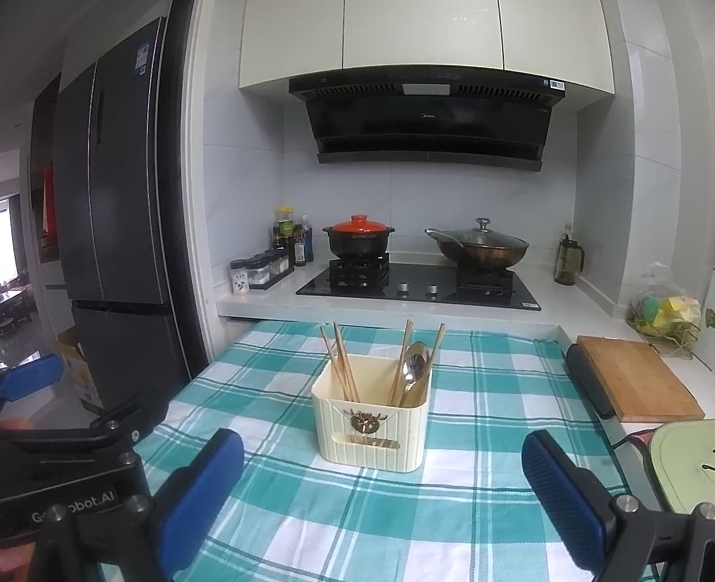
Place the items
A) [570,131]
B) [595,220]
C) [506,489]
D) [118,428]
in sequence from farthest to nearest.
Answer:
[570,131] > [595,220] > [506,489] > [118,428]

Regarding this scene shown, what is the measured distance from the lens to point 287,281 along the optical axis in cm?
118.5

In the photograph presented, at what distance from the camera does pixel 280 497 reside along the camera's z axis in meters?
0.393

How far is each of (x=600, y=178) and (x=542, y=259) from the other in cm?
45.5

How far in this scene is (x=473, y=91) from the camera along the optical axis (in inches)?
35.82

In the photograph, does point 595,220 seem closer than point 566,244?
Yes

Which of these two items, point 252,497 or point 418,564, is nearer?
point 418,564

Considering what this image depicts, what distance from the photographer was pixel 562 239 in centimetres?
112.6

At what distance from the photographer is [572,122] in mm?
1054

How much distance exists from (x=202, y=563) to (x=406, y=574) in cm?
24.8

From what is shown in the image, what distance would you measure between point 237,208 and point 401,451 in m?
0.967

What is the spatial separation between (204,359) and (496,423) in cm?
89.7

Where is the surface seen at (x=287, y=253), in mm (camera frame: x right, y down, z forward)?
(-272, -151, 1306)

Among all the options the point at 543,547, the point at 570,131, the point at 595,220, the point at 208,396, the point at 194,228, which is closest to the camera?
the point at 543,547

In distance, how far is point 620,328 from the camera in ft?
2.397

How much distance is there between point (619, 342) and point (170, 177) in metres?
1.261

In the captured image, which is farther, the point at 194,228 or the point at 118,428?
the point at 194,228

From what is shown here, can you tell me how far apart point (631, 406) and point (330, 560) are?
51.4cm

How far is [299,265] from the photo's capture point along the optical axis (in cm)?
138.5

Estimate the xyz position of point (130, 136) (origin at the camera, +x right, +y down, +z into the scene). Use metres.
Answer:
(-0.758, -0.536, 0.857)

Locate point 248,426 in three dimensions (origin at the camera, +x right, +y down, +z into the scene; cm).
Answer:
(-19.4, 23.1, 53.8)

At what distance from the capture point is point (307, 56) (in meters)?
0.898

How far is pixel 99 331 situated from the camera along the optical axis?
1.178 meters
